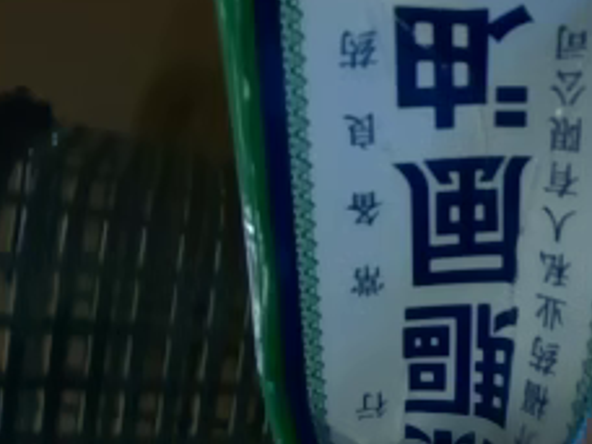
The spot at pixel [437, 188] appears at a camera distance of 5.9cm.
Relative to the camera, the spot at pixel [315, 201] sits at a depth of 6.1cm.
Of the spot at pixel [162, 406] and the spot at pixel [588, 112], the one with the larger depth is the spot at pixel [162, 406].
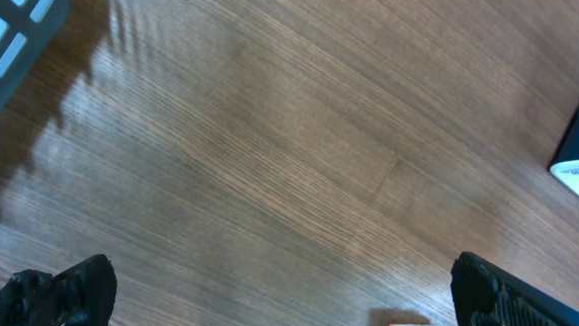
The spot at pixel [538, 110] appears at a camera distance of 34.1cm.
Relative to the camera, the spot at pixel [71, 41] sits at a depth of 22.5cm.
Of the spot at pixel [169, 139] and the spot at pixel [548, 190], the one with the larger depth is the spot at pixel [548, 190].
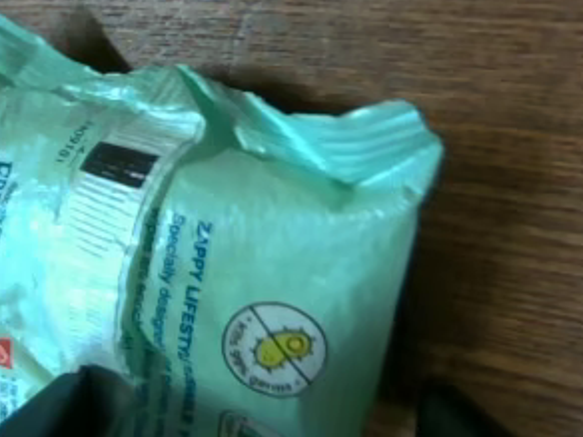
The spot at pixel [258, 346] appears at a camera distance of 8.2cm.
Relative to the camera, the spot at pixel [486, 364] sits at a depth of 10.0cm.
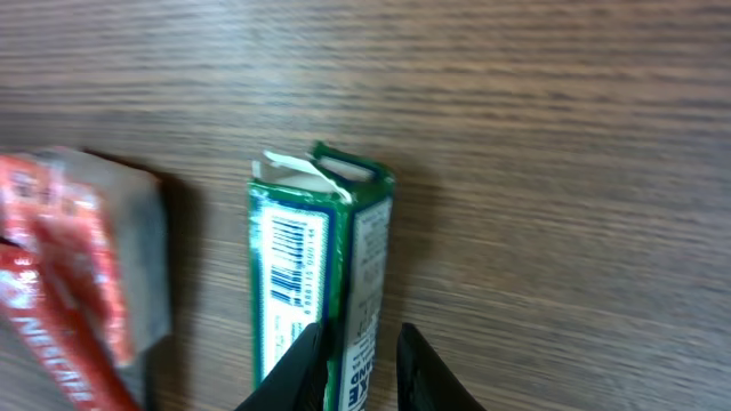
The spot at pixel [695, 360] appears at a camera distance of 9.7cm.
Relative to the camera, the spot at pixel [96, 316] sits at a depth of 13.4cm.
